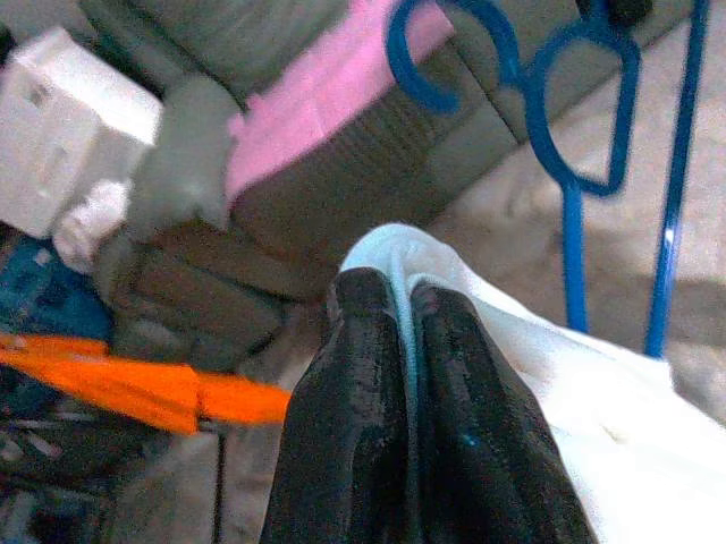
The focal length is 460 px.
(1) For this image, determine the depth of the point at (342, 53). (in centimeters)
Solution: Estimated at 92.4 centimeters.
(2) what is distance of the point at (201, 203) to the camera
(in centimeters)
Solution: The depth is 92.8 centimeters.
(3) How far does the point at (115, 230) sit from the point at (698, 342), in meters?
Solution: I'd say 1.099 meters.
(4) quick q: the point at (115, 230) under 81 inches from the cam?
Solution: Yep.
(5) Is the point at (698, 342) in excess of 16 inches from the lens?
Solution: Yep.
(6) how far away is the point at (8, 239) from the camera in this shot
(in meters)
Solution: It's 1.092 meters away.
